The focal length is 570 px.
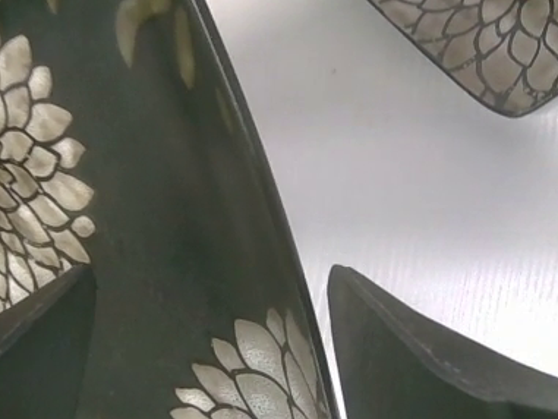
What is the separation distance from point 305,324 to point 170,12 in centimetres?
7.8

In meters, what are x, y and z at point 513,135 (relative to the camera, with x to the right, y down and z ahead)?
(0.105, -0.033, 0.270)

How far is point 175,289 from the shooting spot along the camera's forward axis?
0.505 feet

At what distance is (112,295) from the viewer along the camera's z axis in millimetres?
172

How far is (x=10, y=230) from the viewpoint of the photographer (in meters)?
0.195

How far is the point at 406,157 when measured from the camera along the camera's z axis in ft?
0.975

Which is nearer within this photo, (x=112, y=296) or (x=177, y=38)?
(x=177, y=38)

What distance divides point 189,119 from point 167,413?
92 mm

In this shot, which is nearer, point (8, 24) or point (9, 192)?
point (8, 24)

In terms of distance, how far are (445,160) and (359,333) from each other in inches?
7.25

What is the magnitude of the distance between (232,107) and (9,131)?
0.294 ft

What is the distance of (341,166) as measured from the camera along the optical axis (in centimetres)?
31.6

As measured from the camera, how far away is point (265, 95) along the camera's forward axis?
0.338m

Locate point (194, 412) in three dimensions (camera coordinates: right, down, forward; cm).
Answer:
(-2.5, 5.9, 16.4)

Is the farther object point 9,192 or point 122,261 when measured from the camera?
point 9,192

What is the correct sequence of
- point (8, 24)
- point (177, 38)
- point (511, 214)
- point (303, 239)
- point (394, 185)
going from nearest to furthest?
point (177, 38) → point (8, 24) → point (511, 214) → point (394, 185) → point (303, 239)

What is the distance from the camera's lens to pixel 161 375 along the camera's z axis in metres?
0.167

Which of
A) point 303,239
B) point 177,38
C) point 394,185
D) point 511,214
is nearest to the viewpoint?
point 177,38

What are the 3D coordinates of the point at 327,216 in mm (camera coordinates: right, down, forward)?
(26, 4, 324)

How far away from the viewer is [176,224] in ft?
0.483

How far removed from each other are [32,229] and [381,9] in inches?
7.26

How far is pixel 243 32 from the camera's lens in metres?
0.342

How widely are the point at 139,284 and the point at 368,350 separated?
0.248 feet
